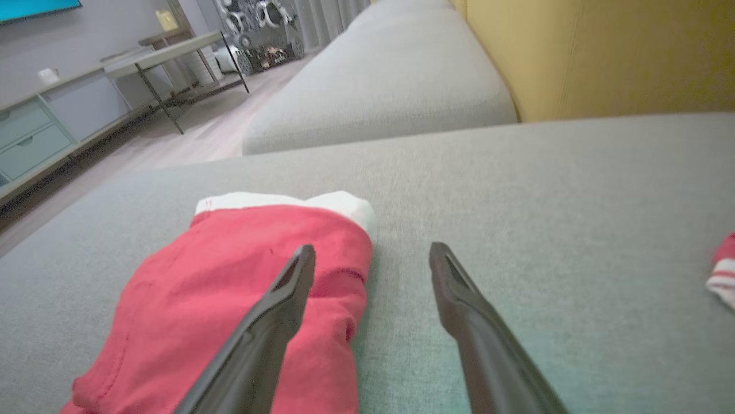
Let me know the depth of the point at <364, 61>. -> Roughly 67.4 centimetres.
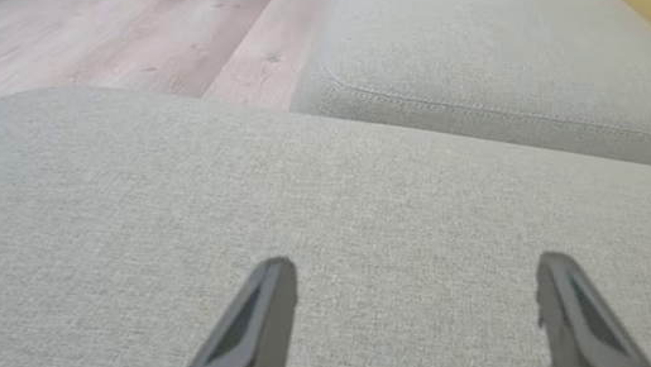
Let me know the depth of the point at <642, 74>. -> Roughly 69.0 centimetres.
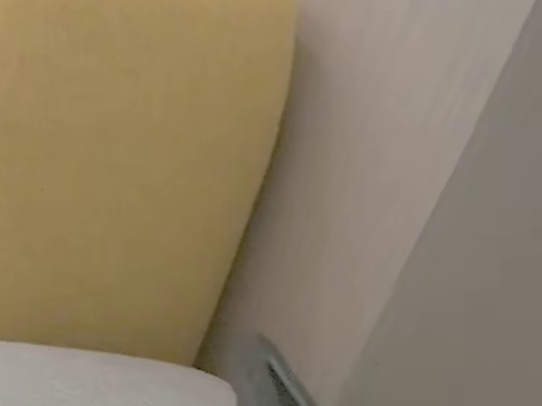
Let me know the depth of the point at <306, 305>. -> Roughly 53.0 centimetres.
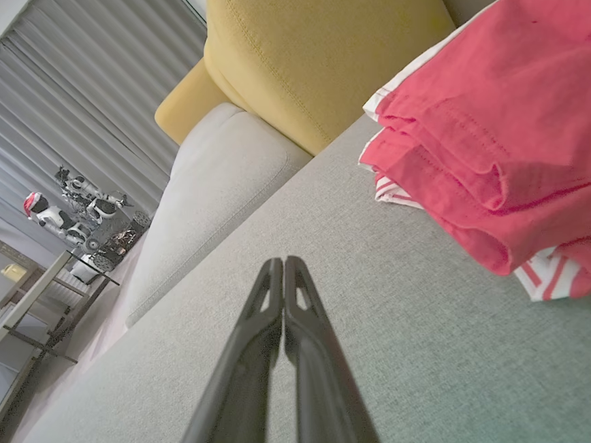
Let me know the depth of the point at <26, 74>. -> Roughly 307.4 centimetres.
